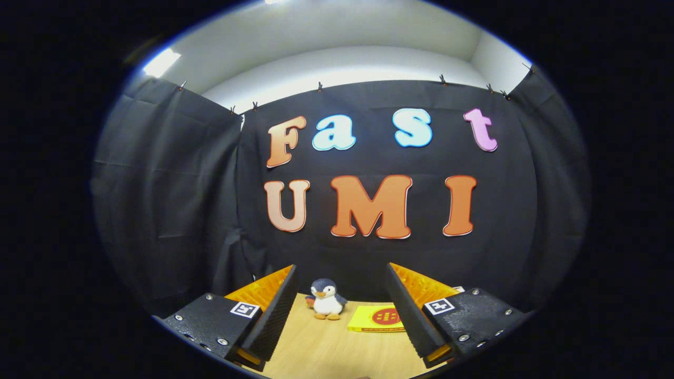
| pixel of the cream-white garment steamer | no cream-white garment steamer in view |
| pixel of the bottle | no bottle in this image |
